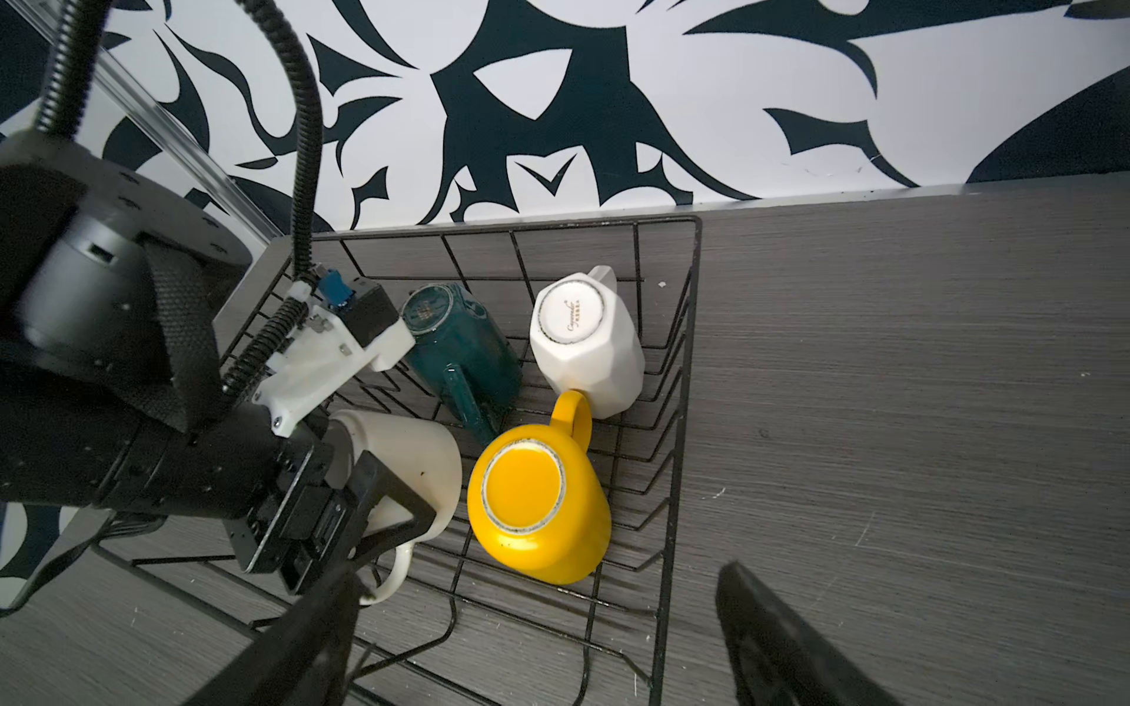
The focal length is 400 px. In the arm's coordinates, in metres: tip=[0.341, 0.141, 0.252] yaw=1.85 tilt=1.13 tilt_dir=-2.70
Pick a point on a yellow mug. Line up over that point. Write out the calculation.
Yellow mug: at (539, 516)
Going straight down, the gripper lands at: (643, 636)
Error right in the picture ≈ -0.036 m
Error up in the picture ≈ 0.048 m
Picture right, in the arm's axes = (cos(yaw), sin(yaw)) = (cos(1.85), sin(1.85)) = (-0.276, 0.961)
Picture up, in the arm's axes = (-sin(yaw), cos(yaw)) = (-0.961, -0.276)
Move = error right × picture right + error up × picture up = -0.036 × (-0.276, 0.961) + 0.048 × (-0.961, -0.276) = (-0.036, -0.048) m
Goal = tip + move = (0.341, 0.141) + (-0.036, -0.048) = (0.305, 0.093) m
Length of the move = √((-0.036)² + (-0.048)²) = 0.060 m
Lined up before moving (within 0.02 m)? 0.060 ≥ 0.02, so no
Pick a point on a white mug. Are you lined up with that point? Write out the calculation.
White mug: at (582, 329)
Going straight down, the gripper lands at: (643, 636)
Error right in the picture ≈ -0.001 m
Error up in the picture ≈ 0.154 m
Picture right, in the arm's axes = (cos(yaw), sin(yaw)) = (cos(1.85), sin(1.85)) = (-0.276, 0.961)
Picture up, in the arm's axes = (-sin(yaw), cos(yaw)) = (-0.961, -0.276)
Move = error right × picture right + error up × picture up = -0.001 × (-0.276, 0.961) + 0.154 × (-0.961, -0.276) = (-0.148, -0.043) m
Goal = tip + move = (0.341, 0.141) + (-0.148, -0.043) = (0.193, 0.098) m
Length of the move = √((-0.148)² + (-0.043)²) = 0.154 m
Lined up (within 0.02 m)? 0.154 ≥ 0.02, so no
